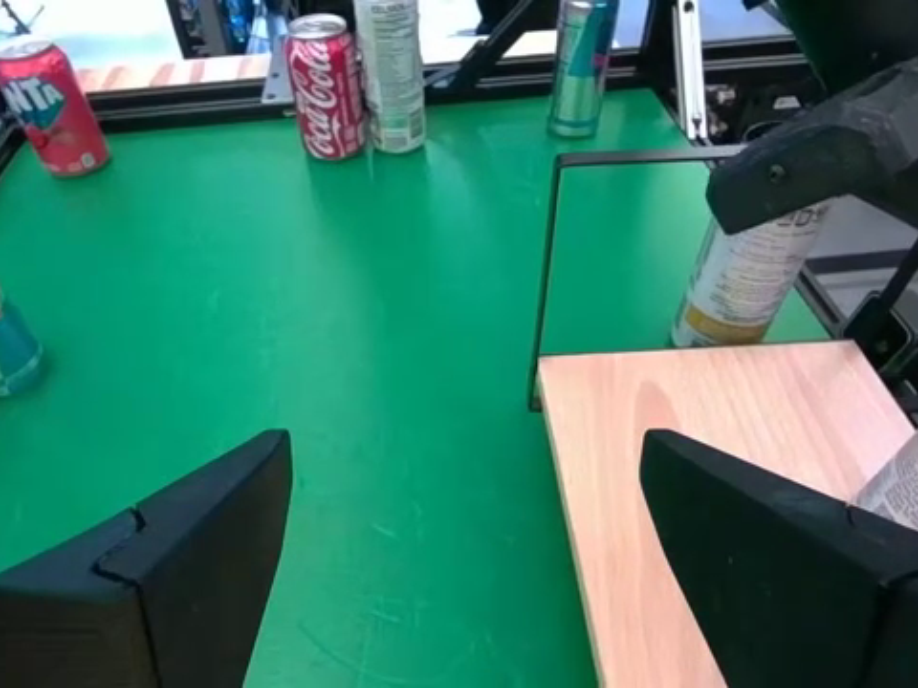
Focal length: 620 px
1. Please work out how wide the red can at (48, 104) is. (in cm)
6.6cm
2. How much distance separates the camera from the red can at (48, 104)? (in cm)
58.5cm
